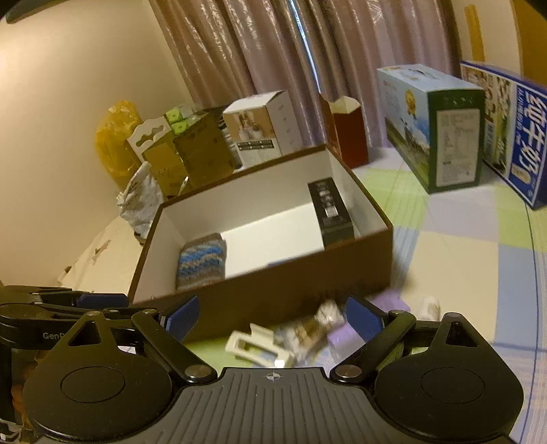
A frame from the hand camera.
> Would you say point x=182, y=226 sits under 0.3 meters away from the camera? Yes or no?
No.
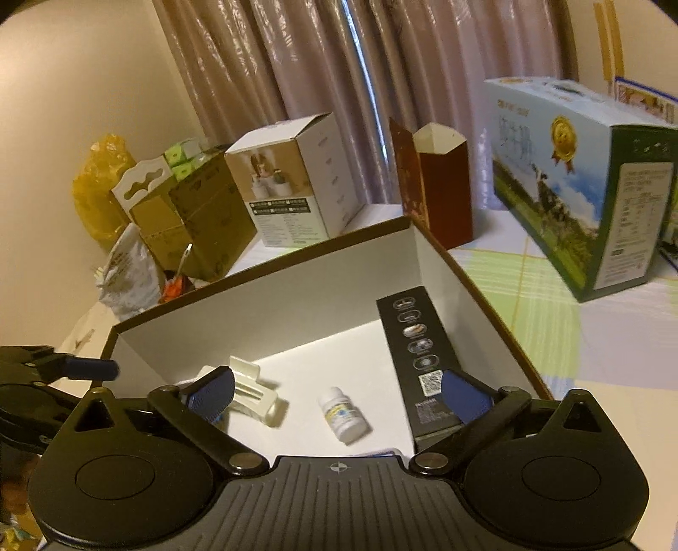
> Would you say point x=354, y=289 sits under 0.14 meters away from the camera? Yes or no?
No.
